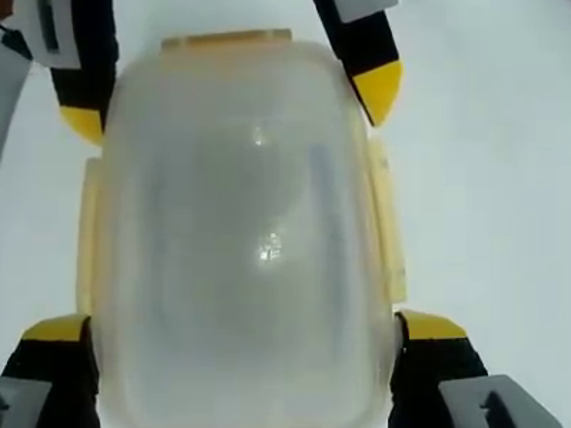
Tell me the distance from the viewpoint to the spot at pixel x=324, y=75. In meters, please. Maybe 0.136 meters.
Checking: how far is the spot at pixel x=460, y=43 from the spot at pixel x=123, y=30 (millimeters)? Best guess: 324 millimeters.
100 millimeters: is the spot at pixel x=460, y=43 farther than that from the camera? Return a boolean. True
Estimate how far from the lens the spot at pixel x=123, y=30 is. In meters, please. Its depth is about 0.204 meters.
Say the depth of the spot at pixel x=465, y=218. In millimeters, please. Its depth is about 188 millimeters.
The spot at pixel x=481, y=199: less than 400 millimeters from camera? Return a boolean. True
